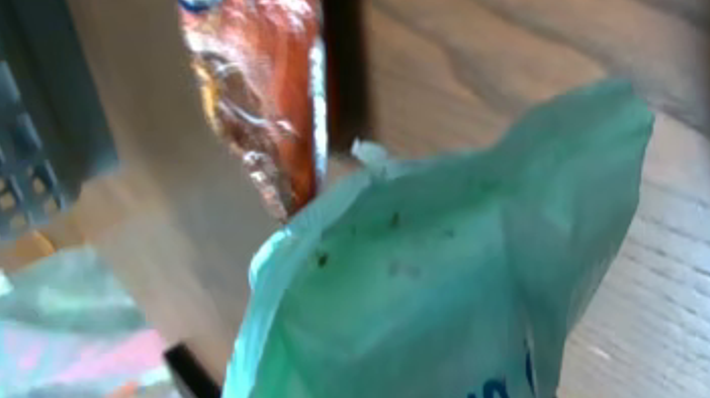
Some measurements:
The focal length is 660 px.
Q: Please tell me the depth of the point at (664, 312) as seen from the camera.
A: 130mm, roughly.
Q: Roughly how far is the point at (522, 358) from the point at (708, 384) in the actual scene?
A: I'd say 77mm.
Q: Compute the depth of the point at (522, 358) in camera coordinates.
A: The camera is 76mm from the point at (522, 358).
Q: How far does the camera sit from the point at (435, 279)?
A: I'd say 74mm.
Q: Is the point at (708, 384) or the point at (466, 95) the nearer one?
A: Going with the point at (708, 384).
